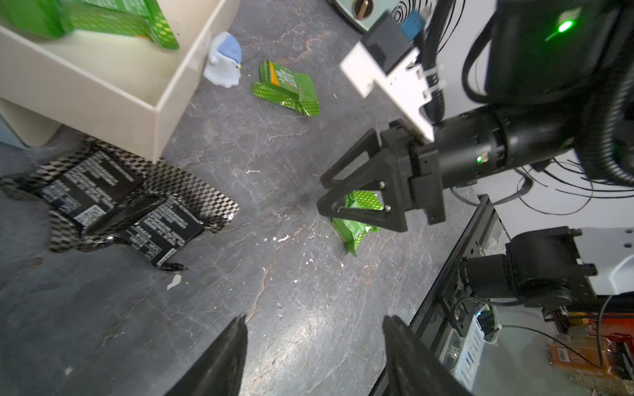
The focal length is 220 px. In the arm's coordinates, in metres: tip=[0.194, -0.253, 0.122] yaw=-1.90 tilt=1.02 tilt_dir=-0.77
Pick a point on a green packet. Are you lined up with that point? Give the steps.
Green packet: at (285, 87)
Spot straight below the gripper: (234, 315)
Gap right in the picture ≈ 0.023 m
Gap up in the picture ≈ 0.240 m
Picture right, in the arm's axes = (cos(yaw), sin(yaw)) = (cos(-1.90), sin(-1.90)) = (-0.323, -0.946)
Picture up, in the arm's axes = (-sin(yaw), cos(yaw)) = (0.946, -0.323)
Move = gap right * picture right + gap up * picture up = 0.023 * (-0.323, -0.946) + 0.240 * (0.946, -0.323) = (0.220, -0.099) m
Goal = tip + move = (0.194, -0.253) + (0.220, -0.099) = (0.414, -0.352) m
Distance to move = sqrt(0.220^2 + (-0.099)^2) = 0.241 m
Lined up (within 0.02 m)? 0.241 >= 0.02, so no
